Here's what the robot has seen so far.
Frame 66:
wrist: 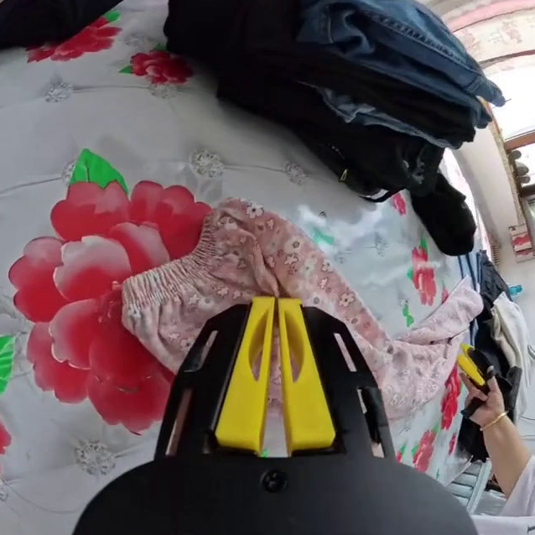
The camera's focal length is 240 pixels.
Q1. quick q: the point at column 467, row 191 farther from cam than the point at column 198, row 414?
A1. yep

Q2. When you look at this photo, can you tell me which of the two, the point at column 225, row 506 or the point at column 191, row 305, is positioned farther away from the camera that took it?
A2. point at column 191, row 305

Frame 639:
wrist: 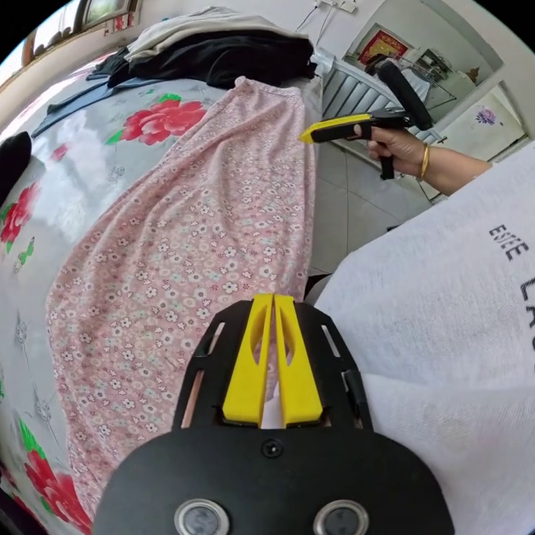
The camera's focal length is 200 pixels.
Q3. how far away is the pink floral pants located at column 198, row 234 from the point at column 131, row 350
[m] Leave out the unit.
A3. 0.142

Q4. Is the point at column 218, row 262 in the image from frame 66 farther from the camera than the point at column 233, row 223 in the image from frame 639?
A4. nope

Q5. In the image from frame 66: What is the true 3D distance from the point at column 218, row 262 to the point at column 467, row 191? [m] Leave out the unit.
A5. 1.664

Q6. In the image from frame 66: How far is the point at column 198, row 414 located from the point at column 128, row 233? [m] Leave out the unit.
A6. 0.148

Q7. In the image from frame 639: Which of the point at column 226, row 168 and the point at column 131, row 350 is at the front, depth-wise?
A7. point at column 131, row 350

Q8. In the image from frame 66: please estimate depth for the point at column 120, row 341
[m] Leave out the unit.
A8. 0.142

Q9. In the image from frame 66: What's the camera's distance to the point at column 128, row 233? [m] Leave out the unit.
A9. 0.161

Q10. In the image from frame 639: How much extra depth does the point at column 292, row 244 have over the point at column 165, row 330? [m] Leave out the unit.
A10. 0.069

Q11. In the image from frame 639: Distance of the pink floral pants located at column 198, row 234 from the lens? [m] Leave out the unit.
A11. 0.216

